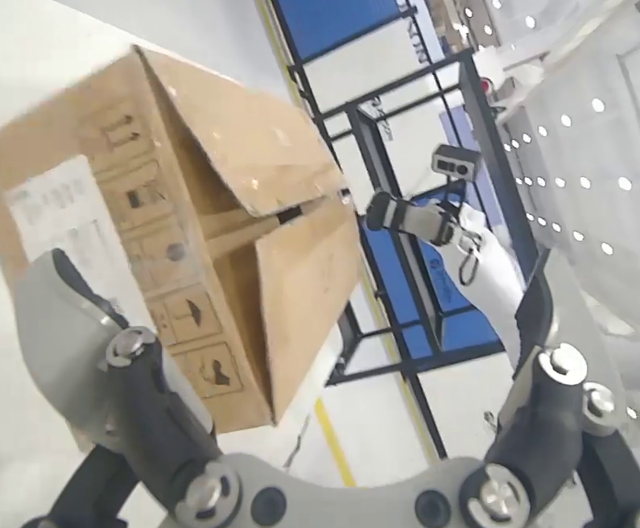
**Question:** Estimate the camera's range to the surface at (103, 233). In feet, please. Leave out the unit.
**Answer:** 0.8

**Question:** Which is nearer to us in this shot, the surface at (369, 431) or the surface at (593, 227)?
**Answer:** surface at (369, 431)

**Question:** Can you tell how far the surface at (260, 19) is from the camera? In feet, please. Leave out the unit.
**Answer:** 9.1

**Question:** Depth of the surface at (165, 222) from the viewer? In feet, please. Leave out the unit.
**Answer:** 0.7

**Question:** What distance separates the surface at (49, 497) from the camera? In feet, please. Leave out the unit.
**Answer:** 0.8

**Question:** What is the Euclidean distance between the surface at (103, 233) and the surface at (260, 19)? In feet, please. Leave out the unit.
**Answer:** 10.3

